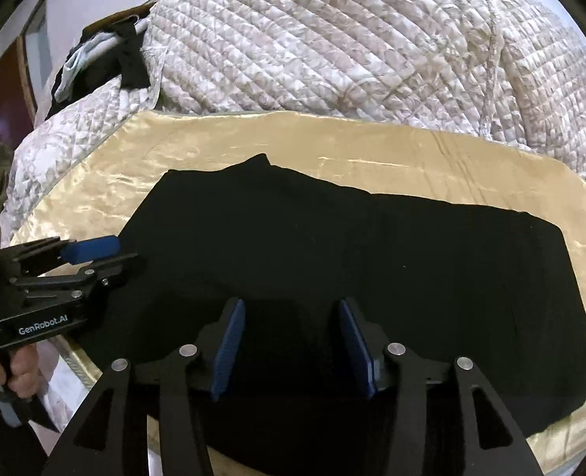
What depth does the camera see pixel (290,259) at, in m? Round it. 0.14 m
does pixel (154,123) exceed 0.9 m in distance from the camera no
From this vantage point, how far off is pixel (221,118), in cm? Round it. 43 cm
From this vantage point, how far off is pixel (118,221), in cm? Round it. 22 cm
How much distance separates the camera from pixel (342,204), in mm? 178 mm
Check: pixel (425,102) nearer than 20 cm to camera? no
